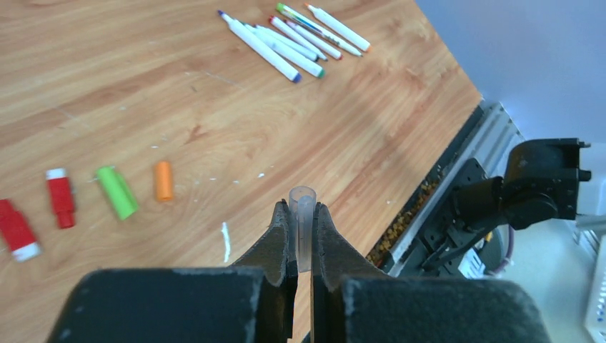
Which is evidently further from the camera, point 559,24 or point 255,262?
point 559,24

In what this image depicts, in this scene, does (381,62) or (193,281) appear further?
(381,62)

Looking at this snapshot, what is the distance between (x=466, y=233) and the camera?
0.415 m

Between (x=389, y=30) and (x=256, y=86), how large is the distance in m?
0.285

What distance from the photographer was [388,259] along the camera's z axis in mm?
351

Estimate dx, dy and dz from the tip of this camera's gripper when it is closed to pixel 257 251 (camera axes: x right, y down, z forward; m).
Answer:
(-0.013, 0.005, -0.061)

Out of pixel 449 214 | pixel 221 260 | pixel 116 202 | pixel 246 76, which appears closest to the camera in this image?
pixel 116 202

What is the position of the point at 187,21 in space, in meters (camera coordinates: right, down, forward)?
(-0.123, -0.155, 0.310)

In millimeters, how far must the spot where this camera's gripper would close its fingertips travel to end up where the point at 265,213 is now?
147

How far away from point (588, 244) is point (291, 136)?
2.281ft

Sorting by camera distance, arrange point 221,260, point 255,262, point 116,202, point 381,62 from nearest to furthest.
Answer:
point 255,262, point 116,202, point 221,260, point 381,62

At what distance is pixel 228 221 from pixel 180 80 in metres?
0.139

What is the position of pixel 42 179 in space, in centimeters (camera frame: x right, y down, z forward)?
(-18.5, 0.4, 21.2)

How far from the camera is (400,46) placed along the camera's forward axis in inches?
19.52

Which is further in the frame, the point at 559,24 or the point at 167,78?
the point at 559,24

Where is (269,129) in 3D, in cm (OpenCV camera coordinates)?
(-4.1, -4.6, 32.0)

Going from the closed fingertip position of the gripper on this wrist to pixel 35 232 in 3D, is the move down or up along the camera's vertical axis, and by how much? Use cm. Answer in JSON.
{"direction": "down", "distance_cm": 2.1}

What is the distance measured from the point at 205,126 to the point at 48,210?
0.132 metres

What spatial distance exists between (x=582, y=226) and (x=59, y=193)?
34.45 inches

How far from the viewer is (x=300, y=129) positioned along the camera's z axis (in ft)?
1.118

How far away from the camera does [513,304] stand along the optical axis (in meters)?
0.033

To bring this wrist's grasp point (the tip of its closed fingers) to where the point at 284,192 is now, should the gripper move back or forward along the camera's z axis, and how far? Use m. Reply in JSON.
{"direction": "forward", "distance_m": 0.156}

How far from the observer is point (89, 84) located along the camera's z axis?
0.808 feet

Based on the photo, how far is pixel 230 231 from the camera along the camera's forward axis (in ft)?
0.877

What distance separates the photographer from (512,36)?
21.56 inches

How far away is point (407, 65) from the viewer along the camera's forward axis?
19.31 inches

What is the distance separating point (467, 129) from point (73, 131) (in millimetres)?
546
